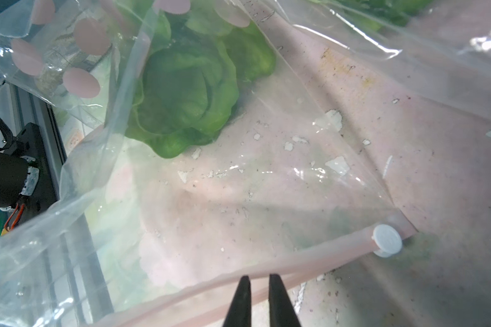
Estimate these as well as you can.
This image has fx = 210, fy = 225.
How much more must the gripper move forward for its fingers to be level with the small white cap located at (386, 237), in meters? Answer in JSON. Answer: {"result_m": 0.03}
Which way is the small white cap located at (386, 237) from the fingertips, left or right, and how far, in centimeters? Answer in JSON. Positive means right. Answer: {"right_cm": 8}
